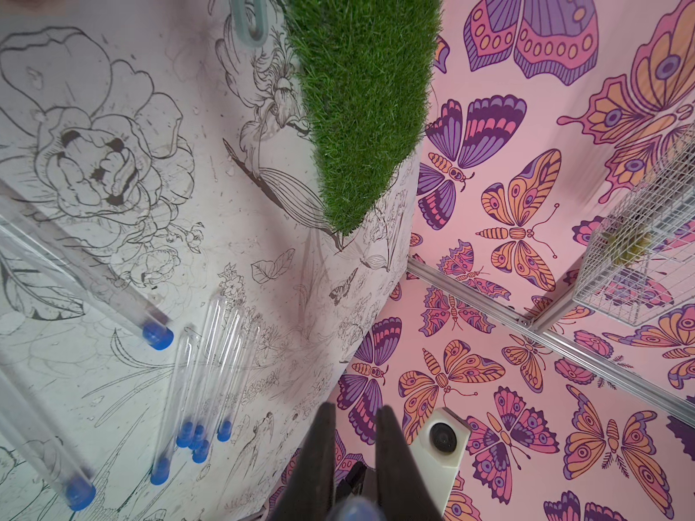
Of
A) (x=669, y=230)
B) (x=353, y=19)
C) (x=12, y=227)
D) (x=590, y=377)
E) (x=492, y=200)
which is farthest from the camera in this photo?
(x=590, y=377)

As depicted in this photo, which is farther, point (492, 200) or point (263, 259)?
point (492, 200)

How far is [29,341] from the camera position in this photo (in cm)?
16.6

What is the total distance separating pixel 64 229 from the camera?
6.18 inches

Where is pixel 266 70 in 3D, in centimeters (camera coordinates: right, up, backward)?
(-5.9, 13.1, -21.6)

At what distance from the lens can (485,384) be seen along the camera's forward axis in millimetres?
778

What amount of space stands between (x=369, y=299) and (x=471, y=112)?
436 mm

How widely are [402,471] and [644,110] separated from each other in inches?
22.06

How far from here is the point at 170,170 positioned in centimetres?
18.9

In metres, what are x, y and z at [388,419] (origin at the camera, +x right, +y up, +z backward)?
(0.012, -0.043, -0.086)

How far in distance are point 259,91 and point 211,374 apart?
25.6 centimetres

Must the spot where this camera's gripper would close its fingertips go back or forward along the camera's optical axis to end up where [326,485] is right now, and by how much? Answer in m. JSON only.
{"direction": "back", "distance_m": 0.035}

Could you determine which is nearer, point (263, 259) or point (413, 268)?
point (263, 259)

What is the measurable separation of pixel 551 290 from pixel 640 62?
486mm

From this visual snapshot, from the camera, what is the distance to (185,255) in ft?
0.740

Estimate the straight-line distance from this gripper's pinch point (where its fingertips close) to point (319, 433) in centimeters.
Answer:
2.4

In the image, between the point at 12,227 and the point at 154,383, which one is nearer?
the point at 12,227

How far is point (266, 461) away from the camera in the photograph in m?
0.579

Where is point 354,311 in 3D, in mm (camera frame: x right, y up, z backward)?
(16, -105, -651)

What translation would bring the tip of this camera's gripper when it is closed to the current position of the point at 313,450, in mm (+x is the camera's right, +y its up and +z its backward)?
(-11, 7, 25)

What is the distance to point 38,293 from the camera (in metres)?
0.159

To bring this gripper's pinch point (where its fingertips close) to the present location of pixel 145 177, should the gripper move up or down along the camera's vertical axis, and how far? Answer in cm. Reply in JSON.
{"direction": "up", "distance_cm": 9.5}

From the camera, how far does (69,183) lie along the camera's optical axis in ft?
0.494

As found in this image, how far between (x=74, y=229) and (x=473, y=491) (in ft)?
2.782

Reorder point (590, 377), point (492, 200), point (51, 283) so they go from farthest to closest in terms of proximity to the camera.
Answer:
point (590, 377) > point (492, 200) > point (51, 283)

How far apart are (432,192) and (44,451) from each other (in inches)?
27.89

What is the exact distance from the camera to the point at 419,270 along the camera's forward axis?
948mm
